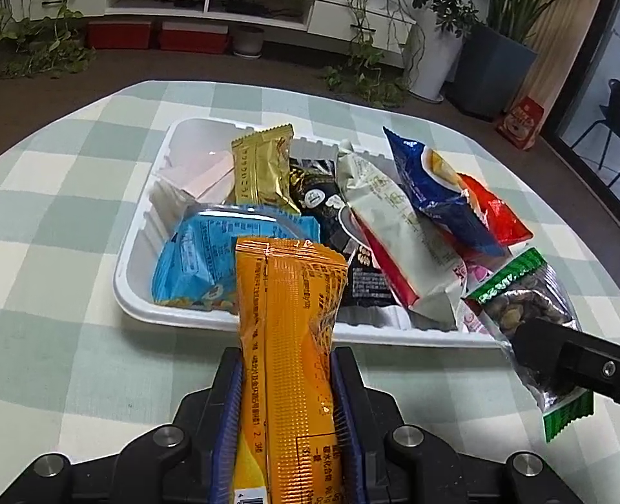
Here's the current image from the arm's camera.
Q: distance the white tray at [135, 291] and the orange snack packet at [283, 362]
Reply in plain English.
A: The distance from the white tray at [135, 291] to the orange snack packet at [283, 362] is 11.0 cm.
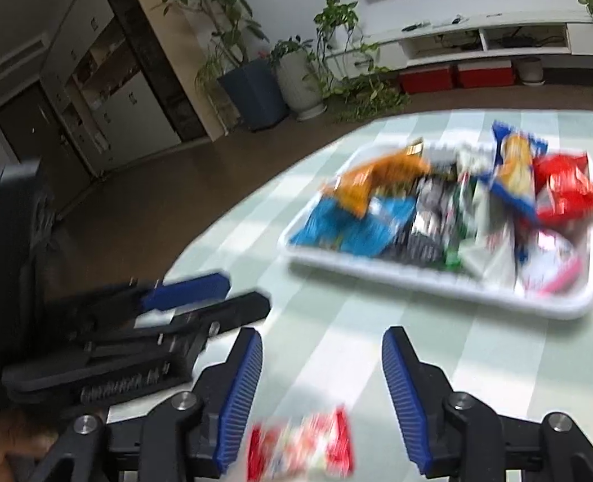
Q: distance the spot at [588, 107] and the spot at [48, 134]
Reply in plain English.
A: The distance from the spot at [588, 107] to the spot at [48, 134] is 611.1 cm.
